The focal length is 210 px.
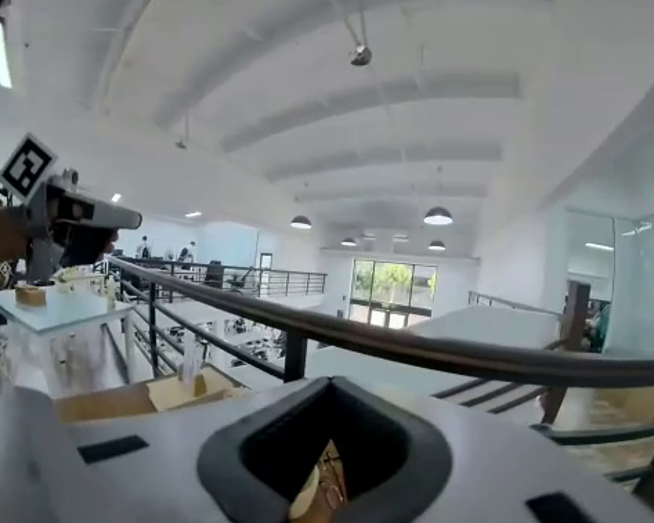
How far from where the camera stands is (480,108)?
215.6 cm

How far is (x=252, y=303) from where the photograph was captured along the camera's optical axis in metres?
0.706

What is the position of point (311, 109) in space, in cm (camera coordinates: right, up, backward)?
(-26.3, 243.8, -296.2)

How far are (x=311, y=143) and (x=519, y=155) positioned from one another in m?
3.591

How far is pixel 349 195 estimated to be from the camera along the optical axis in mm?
5365

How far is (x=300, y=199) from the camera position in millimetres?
6010

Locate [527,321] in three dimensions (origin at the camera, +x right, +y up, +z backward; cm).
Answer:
(160.8, -47.8, -123.6)

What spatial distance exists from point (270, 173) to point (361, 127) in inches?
111.17

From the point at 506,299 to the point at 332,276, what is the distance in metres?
5.194

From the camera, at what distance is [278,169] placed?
5.001 meters

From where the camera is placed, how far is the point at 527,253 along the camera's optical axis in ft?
7.304

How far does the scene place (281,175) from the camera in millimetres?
5004

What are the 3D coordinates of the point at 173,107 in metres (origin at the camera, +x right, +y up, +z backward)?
(-2.497, 2.494, -2.530)

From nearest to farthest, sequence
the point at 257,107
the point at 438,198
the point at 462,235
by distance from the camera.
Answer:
the point at 257,107 → the point at 438,198 → the point at 462,235

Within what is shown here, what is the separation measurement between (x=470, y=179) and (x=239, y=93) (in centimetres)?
469.5

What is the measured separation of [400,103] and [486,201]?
11.057 feet

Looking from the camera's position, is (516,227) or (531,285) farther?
(516,227)

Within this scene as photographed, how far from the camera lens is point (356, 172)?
4.570 meters

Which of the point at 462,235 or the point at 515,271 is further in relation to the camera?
the point at 462,235

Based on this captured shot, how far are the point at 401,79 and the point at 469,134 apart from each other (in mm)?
1583

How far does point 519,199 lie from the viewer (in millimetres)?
2390

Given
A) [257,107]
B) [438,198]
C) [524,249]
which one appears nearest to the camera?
[524,249]

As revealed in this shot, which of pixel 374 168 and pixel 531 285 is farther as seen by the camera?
pixel 374 168
